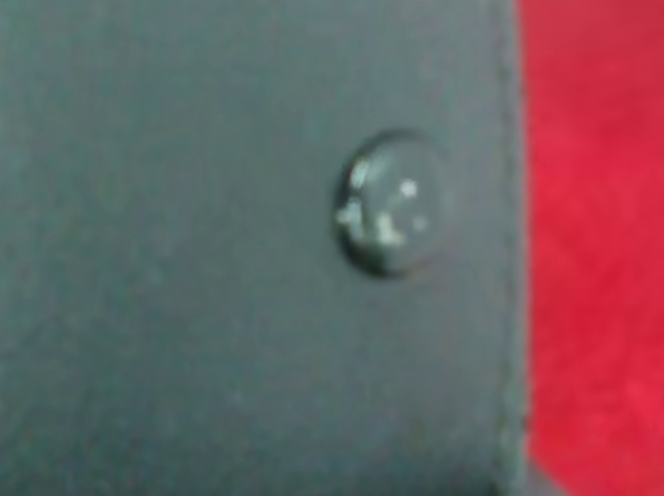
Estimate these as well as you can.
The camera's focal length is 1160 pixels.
**Question:** How much distance separates the camera from the spot at pixel [276, 202]? Reply in plain English.
**Answer:** Close to 79 mm.

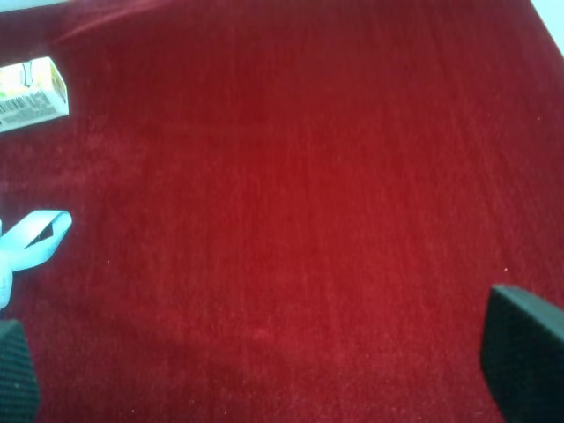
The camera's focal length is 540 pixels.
**Question:** How much distance separates the camera from the spot at pixel [536, 302]? Reply in plain English.
**Answer:** Close to 102 mm.

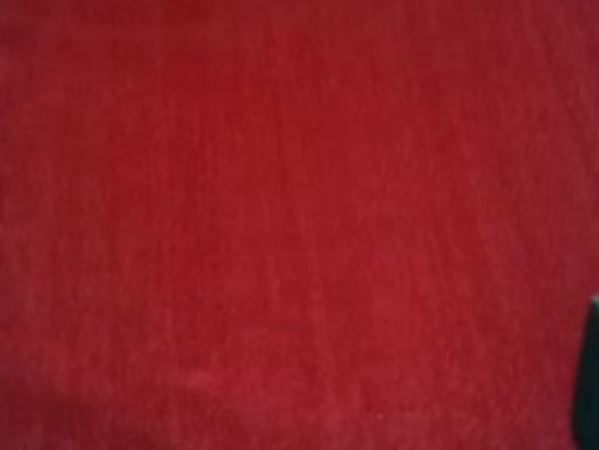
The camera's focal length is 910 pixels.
**Question:** How much distance separates the camera from the spot at pixel [575, 310]? Reply in plain English.
**Answer:** Close to 386 mm.

